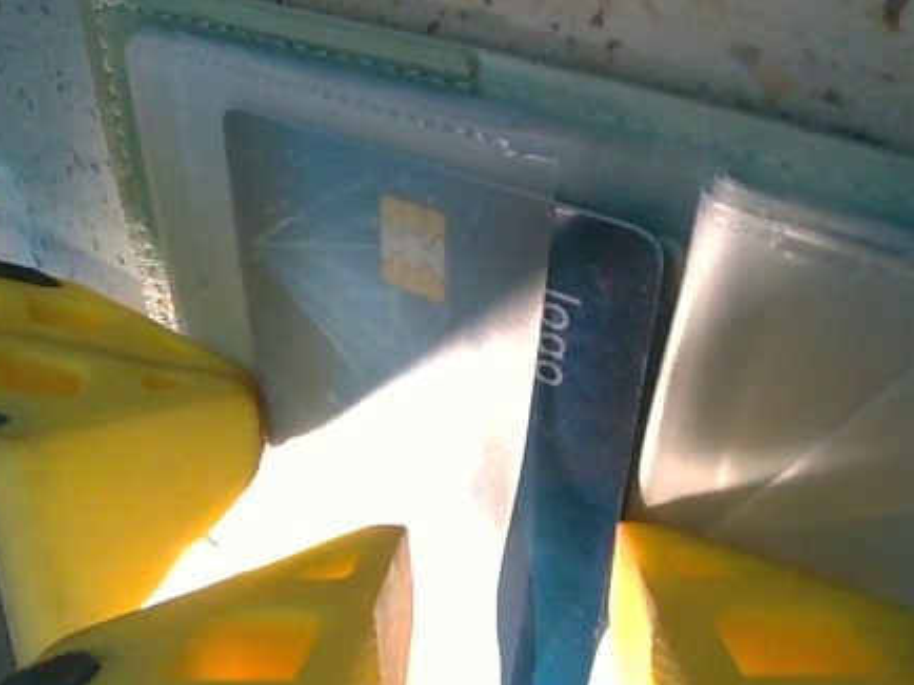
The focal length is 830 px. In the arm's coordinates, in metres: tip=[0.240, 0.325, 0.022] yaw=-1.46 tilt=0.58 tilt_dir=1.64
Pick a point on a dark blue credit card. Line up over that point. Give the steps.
Dark blue credit card: at (586, 378)
Going straight down, the gripper lands at: (542, 528)
Offset right in the image ≈ 0.006 m
Offset up in the image ≈ 0.025 m
Image right, in the arm's axes = (cos(yaw), sin(yaw)) = (cos(-1.46), sin(-1.46)) = (0.111, -0.994)
Image up, in the arm's axes = (-sin(yaw), cos(yaw)) = (0.994, 0.111)
Move = offset right · image right + offset up · image up = 0.006 · (0.111, -0.994) + 0.025 · (0.994, 0.111) = (0.026, -0.003) m
New position = tip + move = (0.240, 0.325) + (0.026, -0.003) = (0.266, 0.322) m
Distance to move = √(0.026² + (-0.003)²) = 0.026 m
Lined up before the move (within 0.02 m)? 0.026 ≥ 0.02, so no
